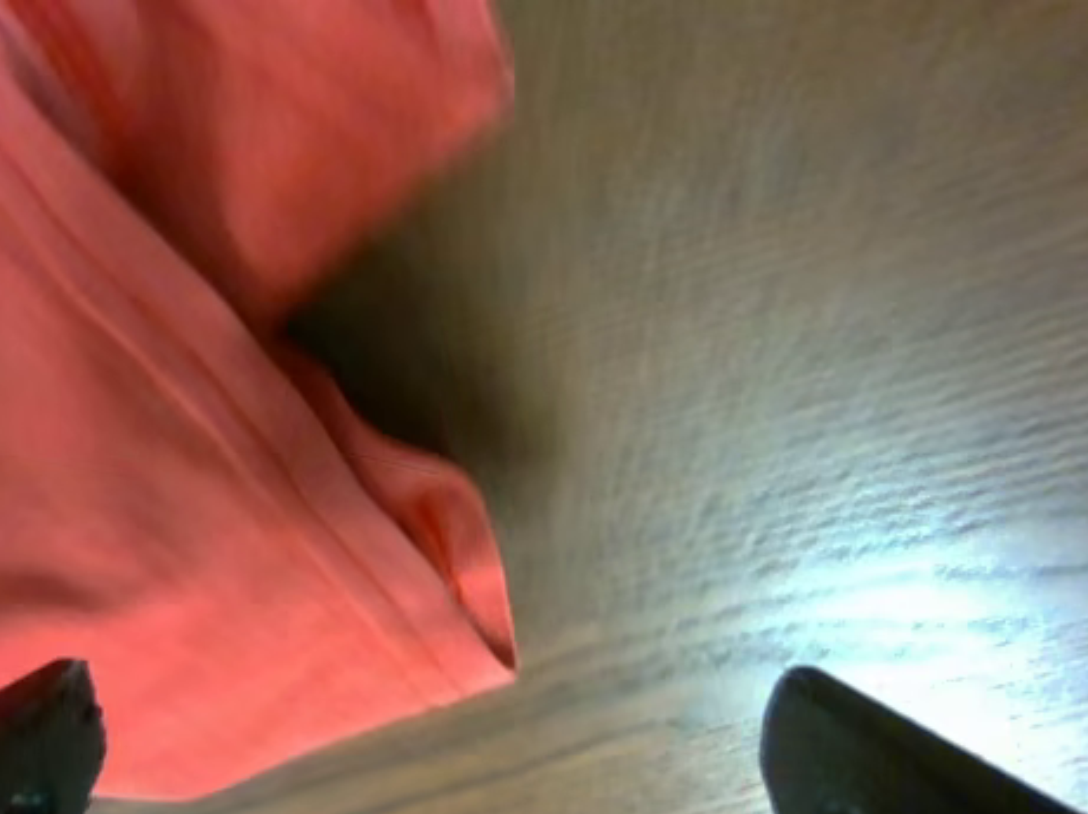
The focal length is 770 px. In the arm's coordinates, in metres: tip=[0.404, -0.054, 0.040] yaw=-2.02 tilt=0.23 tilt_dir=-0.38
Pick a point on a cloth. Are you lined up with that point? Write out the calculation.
Cloth: pixel (31, 192)
Going straight down, the gripper lands at: (436, 586)
Gap right in the image: about -0.063 m
Gap up in the image: about 0.065 m
Image right, in the arm's axes = (cos(yaw), sin(yaw)) = (cos(-2.02), sin(-2.02)) = (-0.434, -0.901)
Image up, in the arm's axes = (-sin(yaw), cos(yaw)) = (0.901, -0.434)
Move = gap right * image right + gap up * image up = -0.063 * (-0.434, -0.901) + 0.065 * (0.901, -0.434) = (0.086, 0.029) m
Goal = tip + move = (0.404, -0.054) + (0.086, 0.029) = (0.490, -0.025) m
Distance to move = sqrt(0.086^2 + 0.029^2) = 0.091 m
Lined up (within 0.02 m)? 0.091 >= 0.02, so no
